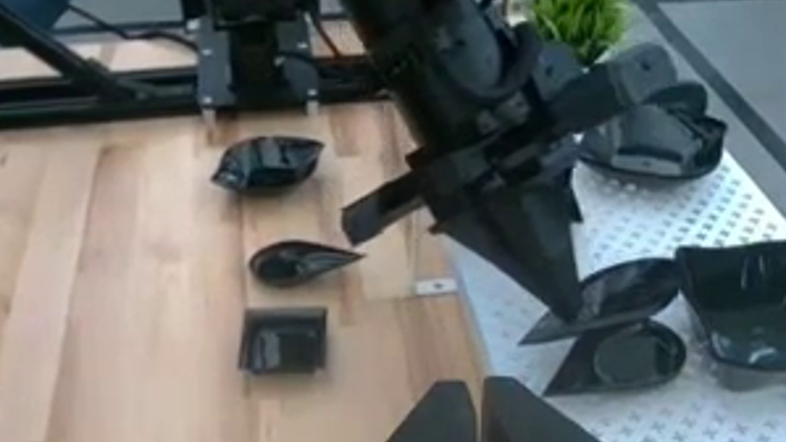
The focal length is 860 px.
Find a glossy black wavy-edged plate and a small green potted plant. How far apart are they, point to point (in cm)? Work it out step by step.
Glossy black wavy-edged plate: at (266, 167), depth ≈ 76.8 cm
Small green potted plant: at (577, 9), depth ≈ 81.0 cm
Gap in the image plane ≈ 32.7 cm
Depth gap = 81.0 − 76.8 = 4.2 cm
Distance = √(gap in the image plane² + depth gap²) = √(32.7² + 4.2²) = 33.0 cm
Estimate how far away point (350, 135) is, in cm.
86.2
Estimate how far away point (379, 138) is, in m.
0.86
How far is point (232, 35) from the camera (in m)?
0.87
